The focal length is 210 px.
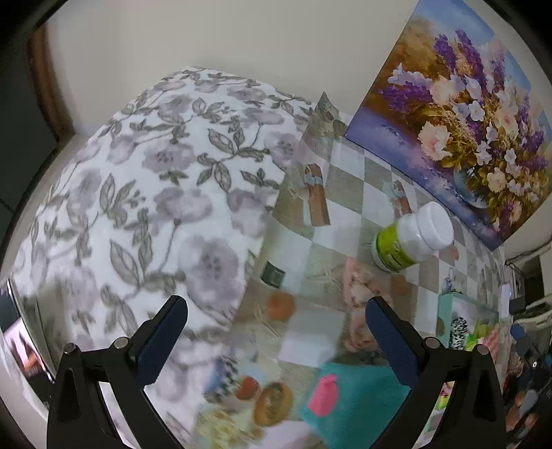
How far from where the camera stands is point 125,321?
15.7 centimetres

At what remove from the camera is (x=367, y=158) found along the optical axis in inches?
13.02

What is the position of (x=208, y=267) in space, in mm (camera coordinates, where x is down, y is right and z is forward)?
(30, -66, 200)

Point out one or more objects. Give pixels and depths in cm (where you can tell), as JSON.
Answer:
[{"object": "white-capped bottle", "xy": [412, 238], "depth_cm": 18.9}, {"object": "checkered desk", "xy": [345, 187], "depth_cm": 28.6}, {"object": "flower painting", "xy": [462, 114]}, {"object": "teal cloth", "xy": [359, 401]}]

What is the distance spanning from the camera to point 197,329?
17.6 centimetres

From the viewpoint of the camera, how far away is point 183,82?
30.3cm

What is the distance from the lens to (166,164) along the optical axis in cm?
23.0

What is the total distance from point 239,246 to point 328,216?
0.382ft

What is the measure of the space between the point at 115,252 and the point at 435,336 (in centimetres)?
44.6

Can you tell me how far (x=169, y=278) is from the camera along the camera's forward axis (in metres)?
0.186

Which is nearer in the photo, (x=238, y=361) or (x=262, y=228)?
(x=238, y=361)

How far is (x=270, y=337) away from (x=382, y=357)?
0.145m

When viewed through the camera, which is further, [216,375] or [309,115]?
[309,115]

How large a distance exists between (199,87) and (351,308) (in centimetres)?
42.9

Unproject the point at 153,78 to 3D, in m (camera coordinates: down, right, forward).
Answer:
(-0.431, -0.331, 0.382)

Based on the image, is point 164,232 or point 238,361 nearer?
point 238,361

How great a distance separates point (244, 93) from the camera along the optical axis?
1.051ft

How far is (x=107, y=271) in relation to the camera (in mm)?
168
